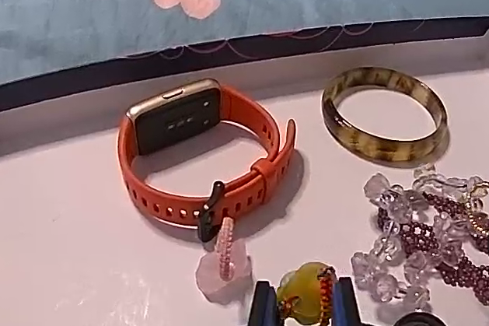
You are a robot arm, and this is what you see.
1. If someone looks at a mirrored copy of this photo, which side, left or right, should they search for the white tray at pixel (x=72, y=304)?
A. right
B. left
A.
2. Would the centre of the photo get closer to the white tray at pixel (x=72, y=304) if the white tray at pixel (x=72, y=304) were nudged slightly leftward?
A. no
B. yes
A.
